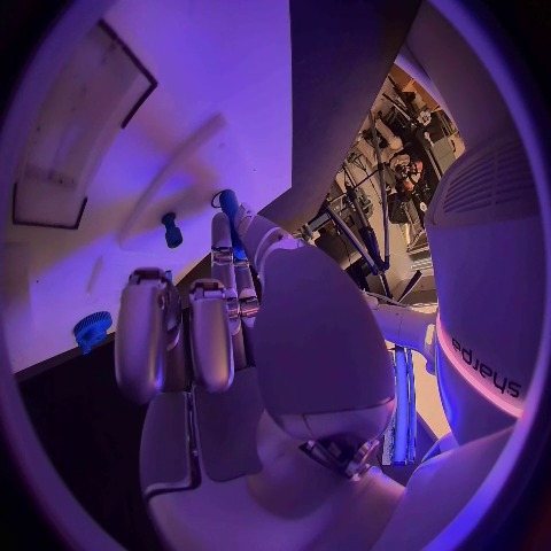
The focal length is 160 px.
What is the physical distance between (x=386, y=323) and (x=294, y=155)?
44.3 centimetres

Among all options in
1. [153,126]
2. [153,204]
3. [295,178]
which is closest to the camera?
[153,126]

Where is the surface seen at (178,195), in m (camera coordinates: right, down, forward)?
(-0.069, -0.047, 0.097)

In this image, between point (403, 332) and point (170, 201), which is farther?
point (403, 332)

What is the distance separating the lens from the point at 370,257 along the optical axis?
58.4 cm

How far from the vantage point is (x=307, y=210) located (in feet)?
1.43

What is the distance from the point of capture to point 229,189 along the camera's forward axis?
131mm

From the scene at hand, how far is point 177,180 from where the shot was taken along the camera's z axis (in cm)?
8.5

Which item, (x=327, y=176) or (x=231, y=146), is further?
(x=327, y=176)

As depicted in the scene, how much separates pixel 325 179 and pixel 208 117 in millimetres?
286

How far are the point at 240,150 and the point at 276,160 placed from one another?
53mm

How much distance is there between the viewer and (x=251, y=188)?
0.16 meters

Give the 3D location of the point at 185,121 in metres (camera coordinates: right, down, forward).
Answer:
(-0.046, -0.066, 0.059)

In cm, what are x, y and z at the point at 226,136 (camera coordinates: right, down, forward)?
(-3.0, -7.4, 8.5)

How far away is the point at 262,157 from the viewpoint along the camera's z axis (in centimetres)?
12.9

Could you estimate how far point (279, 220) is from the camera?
35.1cm

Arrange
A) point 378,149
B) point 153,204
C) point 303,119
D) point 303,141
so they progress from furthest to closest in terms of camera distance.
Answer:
point 378,149
point 303,141
point 303,119
point 153,204

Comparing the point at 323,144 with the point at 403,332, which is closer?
the point at 323,144

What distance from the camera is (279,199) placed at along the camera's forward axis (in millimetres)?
244

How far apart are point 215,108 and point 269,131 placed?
0.05 m

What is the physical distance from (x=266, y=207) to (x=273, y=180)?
0.06 meters

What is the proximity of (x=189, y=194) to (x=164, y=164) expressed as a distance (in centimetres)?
3.4

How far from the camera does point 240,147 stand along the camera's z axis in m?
0.10
